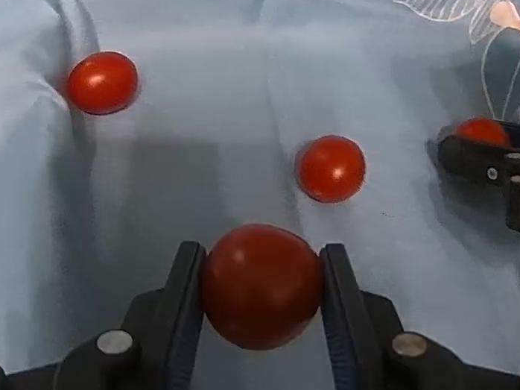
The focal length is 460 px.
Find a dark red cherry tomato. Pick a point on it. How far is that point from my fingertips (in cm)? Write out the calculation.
Where the fingertips would meet: pixel (267, 261), depth ≈ 13.1 cm
Dark red cherry tomato: pixel (103, 83), depth ≈ 17.6 cm
Ahead = object depth - fingertip depth = 17.6 - 13.1 = 4.5 cm
Right of the fingertips ≈ -6.7 cm
Down from the fingertips ≈ -5.8 cm
Distance = sqrt(ahead^2 + right^2 + down^2) = sqrt(4.5^2 + (-6.7)^2 + (-5.8)^2) = 9.9 cm
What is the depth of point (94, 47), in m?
0.20
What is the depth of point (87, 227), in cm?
15.4
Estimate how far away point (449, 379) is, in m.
0.07
